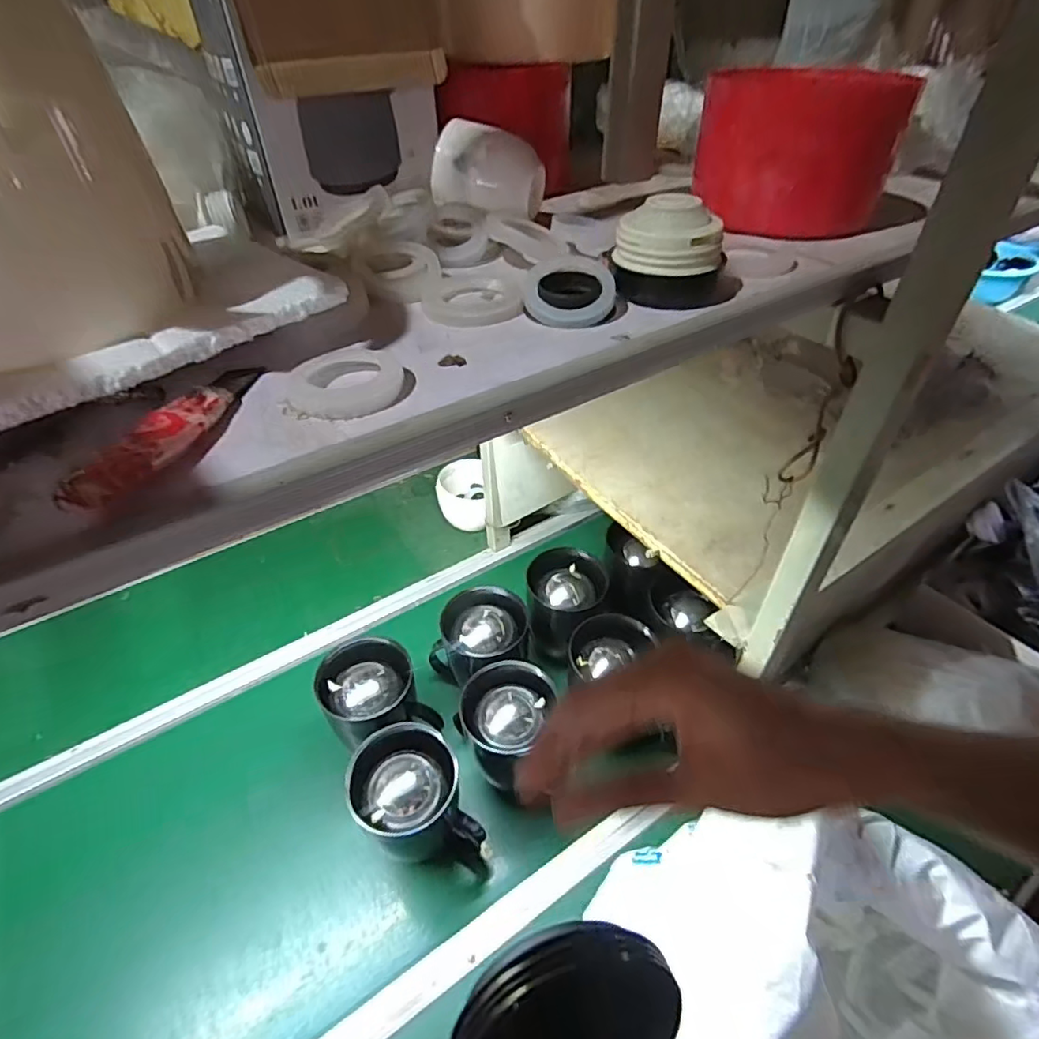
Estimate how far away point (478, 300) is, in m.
0.37
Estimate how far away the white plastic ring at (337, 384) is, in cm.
29.3
